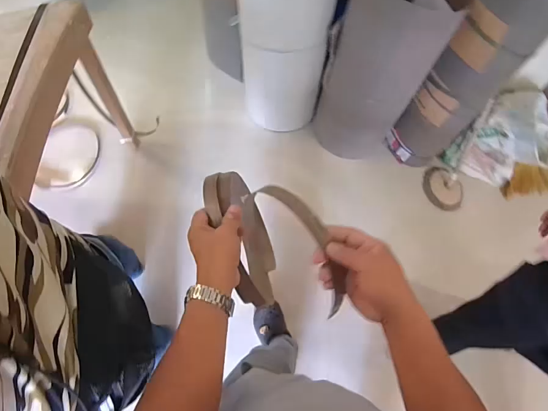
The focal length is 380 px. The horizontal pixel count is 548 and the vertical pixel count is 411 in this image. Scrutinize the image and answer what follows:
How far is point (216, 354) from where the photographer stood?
1.378 ft

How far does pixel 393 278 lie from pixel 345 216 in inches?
39.75

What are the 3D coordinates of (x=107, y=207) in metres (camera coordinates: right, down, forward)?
(-0.675, -0.004, 1.434)

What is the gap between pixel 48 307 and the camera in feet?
1.173

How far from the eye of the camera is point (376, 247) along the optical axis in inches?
17.19

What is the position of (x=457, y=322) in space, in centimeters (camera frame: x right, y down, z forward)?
(50.7, 30.9, 91.2)

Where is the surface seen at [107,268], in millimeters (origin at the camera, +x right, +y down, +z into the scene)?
(-236, 85, 493)

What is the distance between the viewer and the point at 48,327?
35.0 cm

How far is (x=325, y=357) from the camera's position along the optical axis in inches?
48.86

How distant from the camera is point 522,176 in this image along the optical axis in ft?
5.365

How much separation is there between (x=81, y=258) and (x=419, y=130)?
50.67 inches

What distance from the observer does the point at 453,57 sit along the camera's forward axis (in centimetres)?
95.9

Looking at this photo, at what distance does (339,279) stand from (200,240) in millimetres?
186

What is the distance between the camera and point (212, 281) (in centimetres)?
45.7

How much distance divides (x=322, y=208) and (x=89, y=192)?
38.02 inches

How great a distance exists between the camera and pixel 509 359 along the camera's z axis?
4.538 feet
